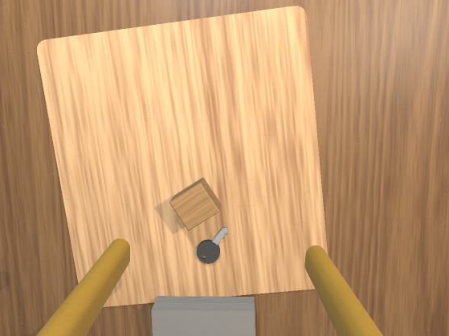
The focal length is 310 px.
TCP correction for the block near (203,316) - Left by 17 millimetres, down by 138 millimetres
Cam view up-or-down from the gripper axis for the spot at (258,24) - Up
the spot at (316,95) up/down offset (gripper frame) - Up by 72 millimetres
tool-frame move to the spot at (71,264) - Left by 157 millimetres, down by 103 millimetres, forward by 180 millimetres
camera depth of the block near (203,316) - 295 millimetres
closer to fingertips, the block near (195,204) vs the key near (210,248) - The block
